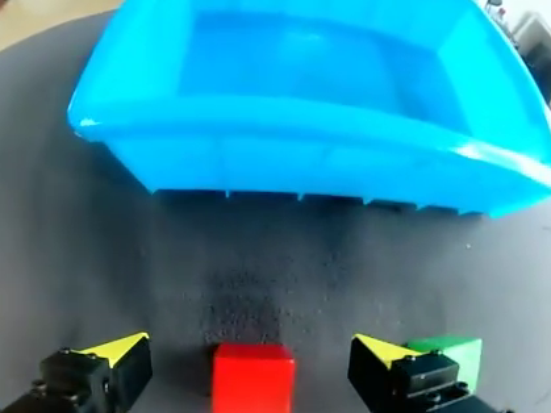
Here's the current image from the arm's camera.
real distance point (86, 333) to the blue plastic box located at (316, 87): 18.4 centimetres
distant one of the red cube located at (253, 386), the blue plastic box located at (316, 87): the blue plastic box
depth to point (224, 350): 9.6 centimetres
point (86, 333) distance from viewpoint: 10.3 centimetres
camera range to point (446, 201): 12.8 centimetres
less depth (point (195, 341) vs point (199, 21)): point (195, 341)
